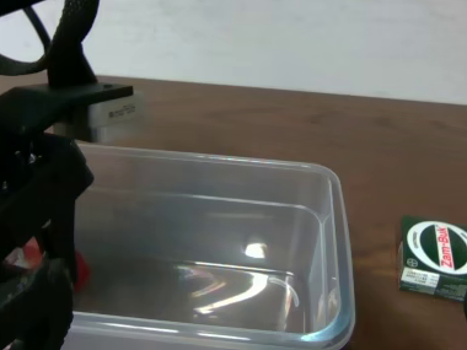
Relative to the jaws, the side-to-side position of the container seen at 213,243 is 4 centimetres left.
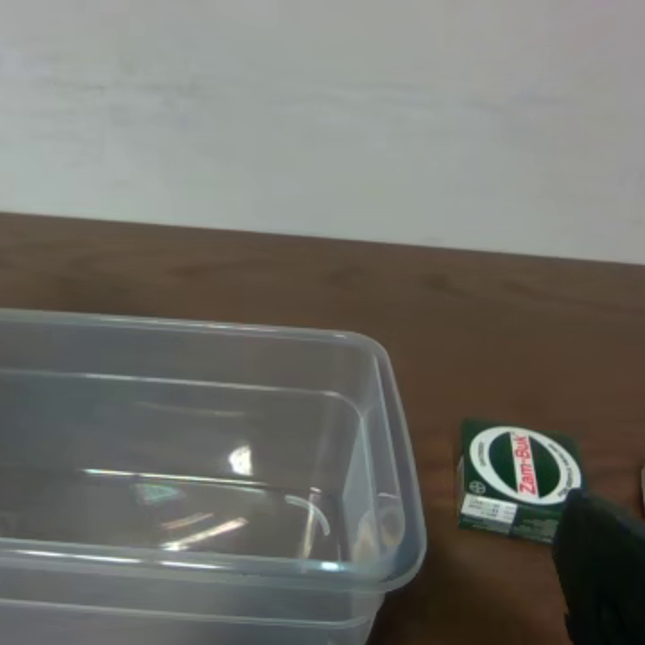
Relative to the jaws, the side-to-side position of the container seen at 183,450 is 5 centimetres left.
